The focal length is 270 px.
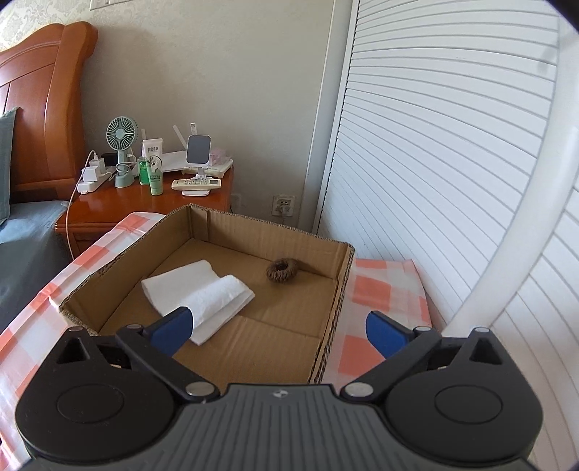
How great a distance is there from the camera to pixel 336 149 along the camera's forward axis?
0.845m

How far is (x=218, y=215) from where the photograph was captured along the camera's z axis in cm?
38.0

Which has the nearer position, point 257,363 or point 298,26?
point 257,363

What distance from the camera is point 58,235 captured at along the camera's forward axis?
540 millimetres

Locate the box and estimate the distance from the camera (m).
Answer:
[326, 348], 0.209 m

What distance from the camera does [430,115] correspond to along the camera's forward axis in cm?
37.1

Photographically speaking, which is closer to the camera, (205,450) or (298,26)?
(205,450)

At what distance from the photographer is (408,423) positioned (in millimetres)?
46

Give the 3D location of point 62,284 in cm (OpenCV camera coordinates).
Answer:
(-33.1, 5.5, 30.3)

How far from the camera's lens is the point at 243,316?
305mm

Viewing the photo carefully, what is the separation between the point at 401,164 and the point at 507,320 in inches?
14.56

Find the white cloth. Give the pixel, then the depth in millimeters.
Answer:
[206, 294], 298 millimeters

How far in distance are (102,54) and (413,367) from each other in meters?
1.081

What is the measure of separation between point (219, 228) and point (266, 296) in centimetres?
12.8

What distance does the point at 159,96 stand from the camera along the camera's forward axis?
73.2 centimetres

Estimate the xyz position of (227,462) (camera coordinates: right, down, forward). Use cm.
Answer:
(-1.0, 4.0, 3.8)

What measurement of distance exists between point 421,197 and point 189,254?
1.293ft

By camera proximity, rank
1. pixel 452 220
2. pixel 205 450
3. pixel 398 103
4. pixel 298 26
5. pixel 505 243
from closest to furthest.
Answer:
1. pixel 205 450
2. pixel 505 243
3. pixel 452 220
4. pixel 398 103
5. pixel 298 26

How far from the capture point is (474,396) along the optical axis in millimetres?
48
